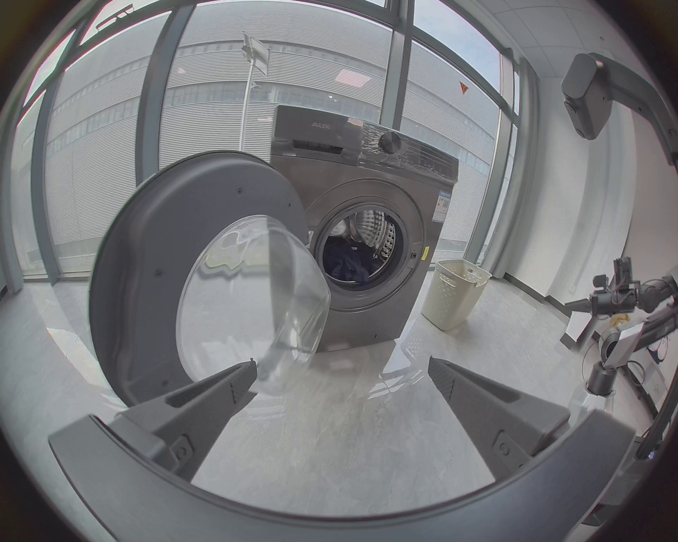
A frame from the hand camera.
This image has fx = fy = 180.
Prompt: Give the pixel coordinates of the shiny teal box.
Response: I don't see a shiny teal box.

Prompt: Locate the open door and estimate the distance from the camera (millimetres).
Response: column 206, row 274, 164 millimeters

